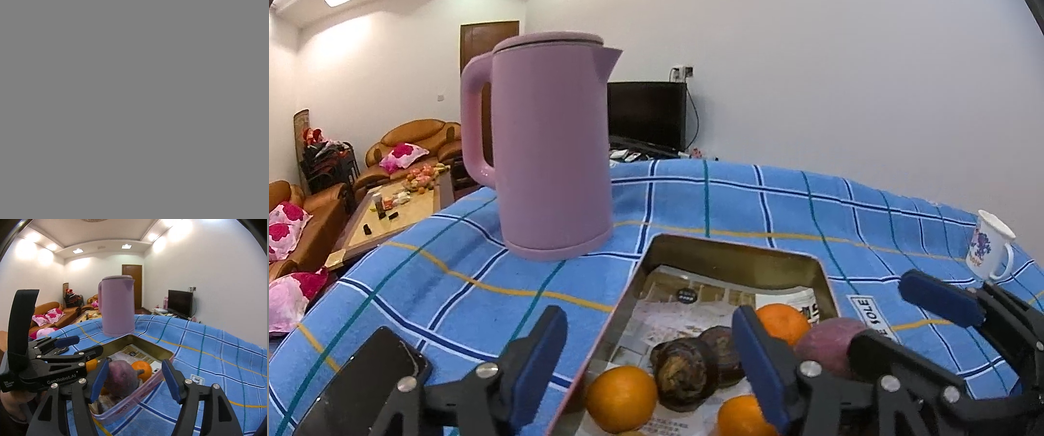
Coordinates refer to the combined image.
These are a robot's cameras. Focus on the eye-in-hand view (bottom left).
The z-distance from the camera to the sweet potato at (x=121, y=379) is 11 centimetres.
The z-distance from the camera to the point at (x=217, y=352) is 26 centimetres.
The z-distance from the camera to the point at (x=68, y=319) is 222 centimetres.
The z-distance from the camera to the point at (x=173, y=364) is 24 centimetres.
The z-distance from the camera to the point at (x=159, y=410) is 14 centimetres.
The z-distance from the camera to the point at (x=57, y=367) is 8 centimetres.
